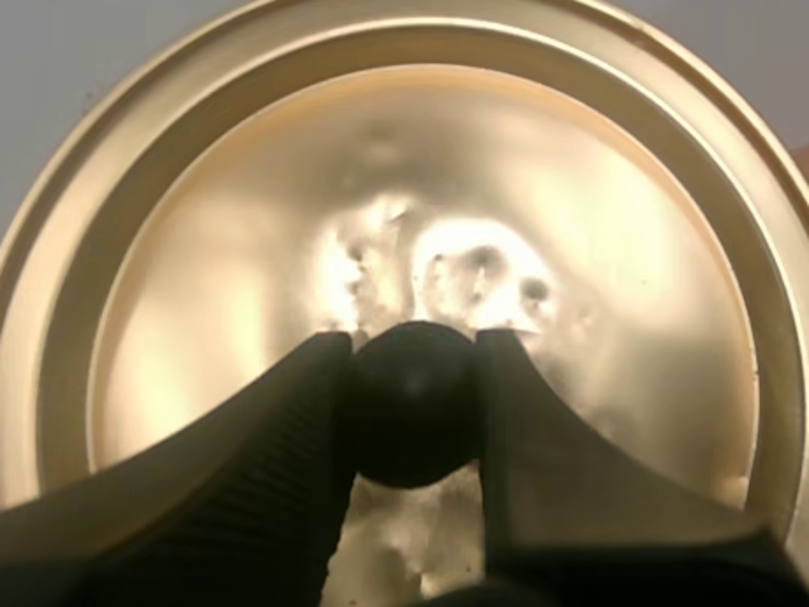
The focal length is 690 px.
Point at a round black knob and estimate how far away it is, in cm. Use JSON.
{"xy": [408, 408], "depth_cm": 11.3}
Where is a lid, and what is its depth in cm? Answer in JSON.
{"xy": [467, 150], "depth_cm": 14.7}
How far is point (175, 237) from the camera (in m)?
0.142
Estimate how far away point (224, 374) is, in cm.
14.0
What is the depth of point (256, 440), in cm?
7.9
